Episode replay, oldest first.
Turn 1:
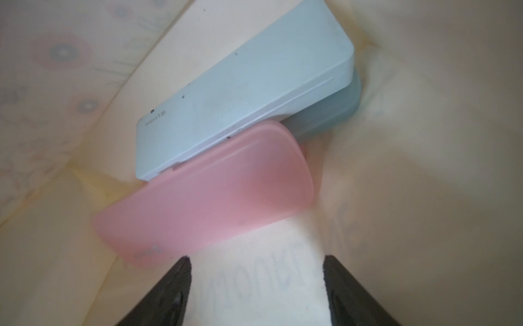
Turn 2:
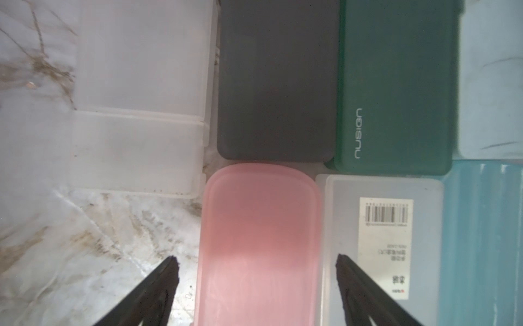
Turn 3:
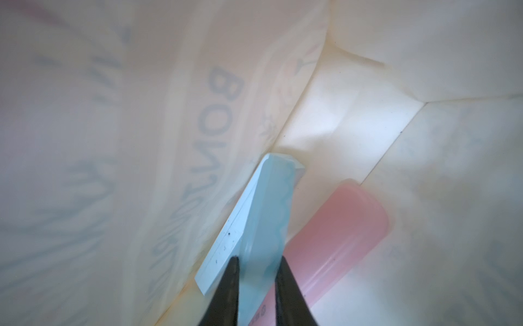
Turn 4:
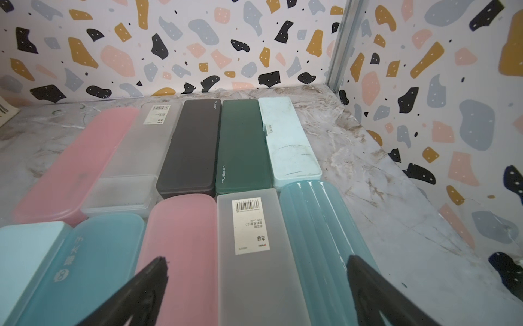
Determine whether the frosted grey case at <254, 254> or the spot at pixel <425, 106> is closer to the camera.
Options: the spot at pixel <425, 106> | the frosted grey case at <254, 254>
the frosted grey case at <254, 254>
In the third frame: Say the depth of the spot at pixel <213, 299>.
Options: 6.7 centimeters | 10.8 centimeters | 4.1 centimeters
6.7 centimeters
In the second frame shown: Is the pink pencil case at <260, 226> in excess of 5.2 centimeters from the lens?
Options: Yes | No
Yes
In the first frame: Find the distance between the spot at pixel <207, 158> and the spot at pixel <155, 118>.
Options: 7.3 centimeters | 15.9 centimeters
7.3 centimeters
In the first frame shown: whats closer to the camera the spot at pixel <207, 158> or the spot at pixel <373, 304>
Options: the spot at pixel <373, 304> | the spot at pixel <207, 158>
the spot at pixel <373, 304>
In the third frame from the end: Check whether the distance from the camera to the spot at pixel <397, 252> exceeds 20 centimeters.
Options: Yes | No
No
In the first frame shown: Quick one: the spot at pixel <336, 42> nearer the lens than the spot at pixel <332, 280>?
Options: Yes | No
No
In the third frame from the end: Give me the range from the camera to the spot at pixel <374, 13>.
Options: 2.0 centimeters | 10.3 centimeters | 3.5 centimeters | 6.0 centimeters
10.3 centimeters
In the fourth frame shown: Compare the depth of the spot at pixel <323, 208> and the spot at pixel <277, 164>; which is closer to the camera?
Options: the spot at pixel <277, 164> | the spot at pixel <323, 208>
the spot at pixel <323, 208>
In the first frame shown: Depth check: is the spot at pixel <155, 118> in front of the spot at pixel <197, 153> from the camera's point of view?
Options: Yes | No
No
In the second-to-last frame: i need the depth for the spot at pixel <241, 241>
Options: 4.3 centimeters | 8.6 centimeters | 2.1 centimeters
8.6 centimeters
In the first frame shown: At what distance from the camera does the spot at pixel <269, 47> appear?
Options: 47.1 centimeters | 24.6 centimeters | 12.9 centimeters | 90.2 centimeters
12.9 centimeters
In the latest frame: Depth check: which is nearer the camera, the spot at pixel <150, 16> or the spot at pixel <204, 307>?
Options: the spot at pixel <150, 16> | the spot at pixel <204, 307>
the spot at pixel <204, 307>
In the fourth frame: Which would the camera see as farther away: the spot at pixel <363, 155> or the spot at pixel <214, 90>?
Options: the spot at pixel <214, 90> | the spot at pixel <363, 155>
the spot at pixel <214, 90>
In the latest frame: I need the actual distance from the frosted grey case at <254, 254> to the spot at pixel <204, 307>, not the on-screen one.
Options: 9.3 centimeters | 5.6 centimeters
5.6 centimeters
